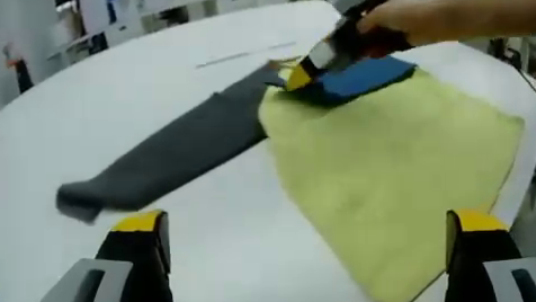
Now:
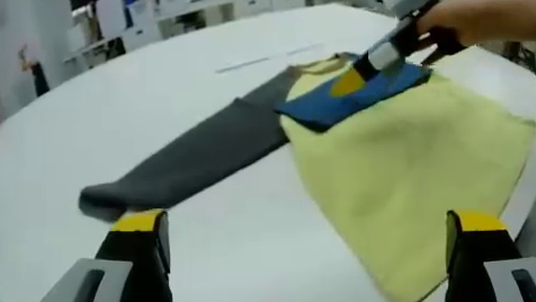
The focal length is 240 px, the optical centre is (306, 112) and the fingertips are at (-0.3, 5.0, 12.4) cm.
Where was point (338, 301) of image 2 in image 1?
out of view
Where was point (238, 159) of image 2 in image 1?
[215, 155]
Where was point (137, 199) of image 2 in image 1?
[114, 197]
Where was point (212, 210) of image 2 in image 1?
[188, 208]
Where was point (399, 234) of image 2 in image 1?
[382, 235]
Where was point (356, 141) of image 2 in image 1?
[334, 137]
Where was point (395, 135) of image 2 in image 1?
[375, 131]
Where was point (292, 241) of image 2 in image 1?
[270, 241]
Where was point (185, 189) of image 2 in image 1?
[162, 187]
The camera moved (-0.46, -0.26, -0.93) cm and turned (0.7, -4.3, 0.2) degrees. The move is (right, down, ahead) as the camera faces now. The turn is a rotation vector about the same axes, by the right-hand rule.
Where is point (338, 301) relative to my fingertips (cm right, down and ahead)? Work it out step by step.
In image 1: out of view, so can't triangulate
Depth: about 13.6 cm
Right of the camera: about 2.4 cm
Down from the camera: about 14.1 cm
From the fingertips = (right, down, depth) - fingertips = (2.4, 14.1, 13.6) - (-0.3, 5.0, 12.4) = (2.7, 9.1, 1.2) cm
Between the fingers? no
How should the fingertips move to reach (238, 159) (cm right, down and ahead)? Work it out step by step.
In image 1: (215, 155)
Lens distortion: small
With the camera's turn undone = (215, 155) rotated by (-0.7, 4.3, -0.2) degrees = (235, 157)
Disparity in x = 235 - 238 = -3 px, too small to triangulate
Depth: about 27.4 cm
Right of the camera: about -8.1 cm
Down from the camera: about 5.6 cm
From the fingertips = (right, down, depth) - fingertips = (-8.1, 5.6, 27.4) - (-0.3, 5.0, 12.4) = (-7.8, 0.6, 15.0) cm
Between the fingers? no
